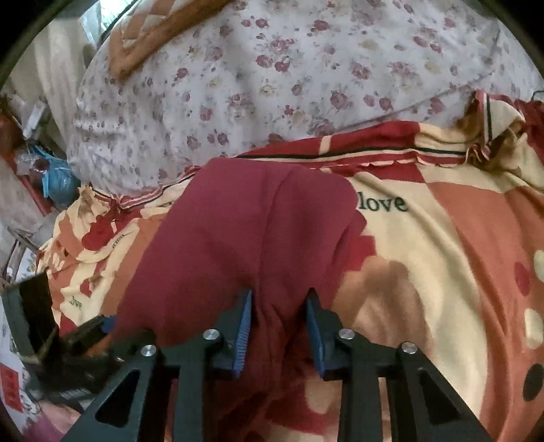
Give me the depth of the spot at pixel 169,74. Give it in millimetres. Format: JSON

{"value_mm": 269}

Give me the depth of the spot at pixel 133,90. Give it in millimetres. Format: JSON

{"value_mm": 306}

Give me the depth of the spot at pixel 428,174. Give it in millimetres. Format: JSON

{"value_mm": 198}

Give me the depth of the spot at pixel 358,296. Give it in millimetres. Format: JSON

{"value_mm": 144}

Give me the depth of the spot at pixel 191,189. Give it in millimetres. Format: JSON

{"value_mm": 193}

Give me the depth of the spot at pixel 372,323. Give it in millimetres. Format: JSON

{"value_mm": 128}

